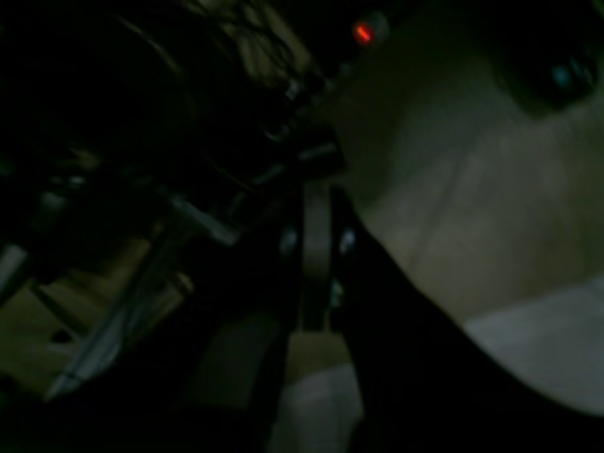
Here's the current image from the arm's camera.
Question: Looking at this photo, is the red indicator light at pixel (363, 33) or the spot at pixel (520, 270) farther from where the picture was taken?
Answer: the spot at pixel (520, 270)

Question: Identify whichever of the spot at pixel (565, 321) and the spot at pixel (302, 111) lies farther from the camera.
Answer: the spot at pixel (565, 321)

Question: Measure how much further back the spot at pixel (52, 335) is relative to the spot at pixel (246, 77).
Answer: 29.4 inches

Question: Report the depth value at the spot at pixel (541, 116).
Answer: 29.6 inches

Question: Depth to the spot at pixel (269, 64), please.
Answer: 29.5 inches

